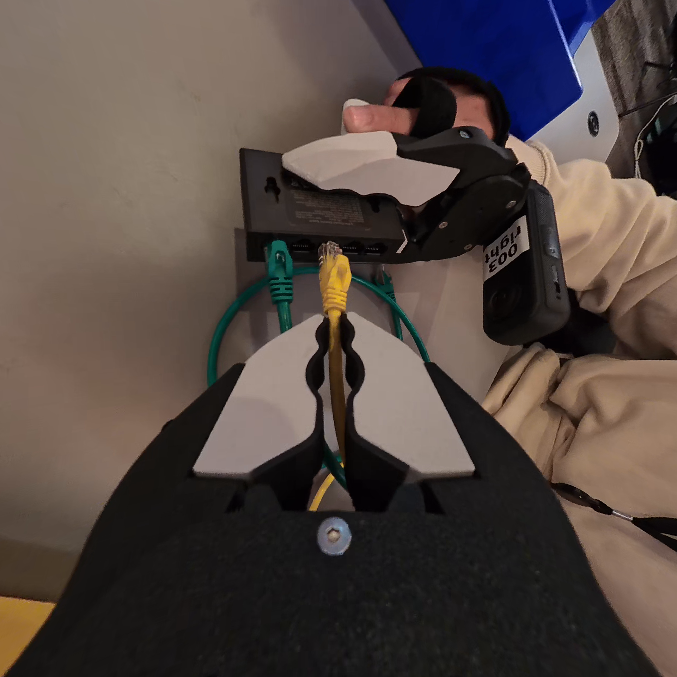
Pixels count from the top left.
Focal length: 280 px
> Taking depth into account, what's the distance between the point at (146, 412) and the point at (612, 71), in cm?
300.6 cm.
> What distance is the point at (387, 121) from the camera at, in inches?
5.6 in.
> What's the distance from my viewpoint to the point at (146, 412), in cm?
18.4 cm.
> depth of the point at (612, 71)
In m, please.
1.793 m.
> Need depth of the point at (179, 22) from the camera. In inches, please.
7.0 in.
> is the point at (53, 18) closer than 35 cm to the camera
Yes.
